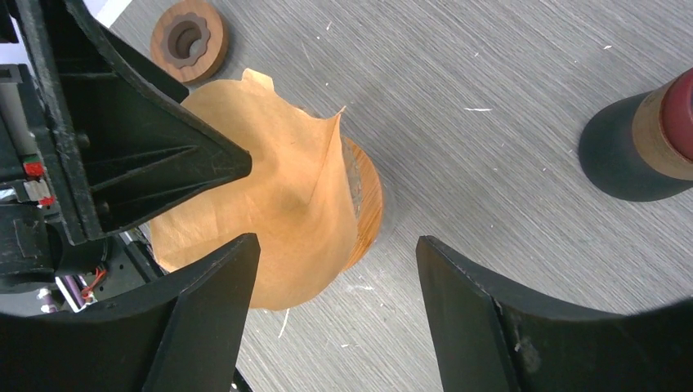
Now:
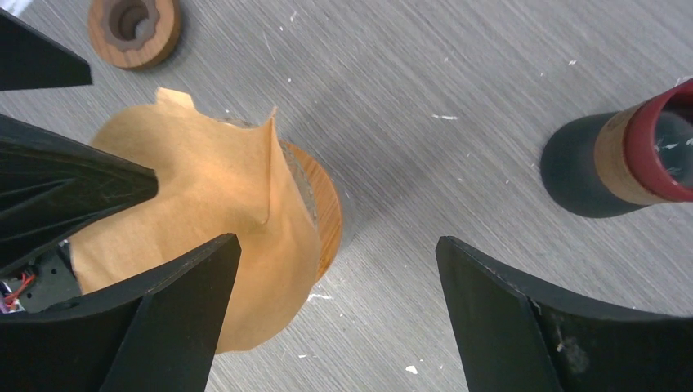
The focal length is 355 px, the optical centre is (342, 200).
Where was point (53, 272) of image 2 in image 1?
[121, 267]
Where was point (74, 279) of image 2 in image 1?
[139, 271]
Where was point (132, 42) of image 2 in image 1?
[188, 60]
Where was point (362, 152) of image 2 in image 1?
[397, 147]
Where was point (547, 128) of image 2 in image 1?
[584, 114]
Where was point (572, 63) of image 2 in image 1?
[608, 47]
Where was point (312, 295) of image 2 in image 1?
[353, 285]
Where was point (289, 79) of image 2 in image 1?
[326, 83]
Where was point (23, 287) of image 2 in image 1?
[96, 281]
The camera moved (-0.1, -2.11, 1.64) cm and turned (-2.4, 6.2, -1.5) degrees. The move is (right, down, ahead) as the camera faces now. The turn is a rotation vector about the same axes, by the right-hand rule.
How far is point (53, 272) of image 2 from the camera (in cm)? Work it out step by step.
Same point in image 1: (121, 267)
Lens distortion: small
With the camera's turn undone = (121, 267) rotated by (2.4, -6.2, 1.5) degrees = (64, 250)
Disparity in y = 250 - 272 = -22 px
Pixels from centre = 250 - 200 = 50 px
Depth = (focal length * move down - pixels from centre * move ahead) / disparity = (355 * (-2.11) - 50 * 1.64) / (-22) = (-749.05 - 82) / (-22) = -831.05 / (-22) = 37.8 cm
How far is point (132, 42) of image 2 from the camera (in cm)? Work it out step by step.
Same point in image 1: (188, 60)
Lens distortion: small
With the camera's turn undone = (188, 60) rotated by (2.4, -6.2, 1.5) degrees = (141, 29)
Disparity in y = 29 - 42 = -13 px
Pixels from centre = 29 - 200 = -171 px
Depth = (focal length * move down - pixels from centre * move ahead) / disparity = (355 * (-2.11) - (-171) * 1.64) / (-13) = (-749.05 - (-280.44)) / (-13) = -468.61 / (-13) = 36.0 cm
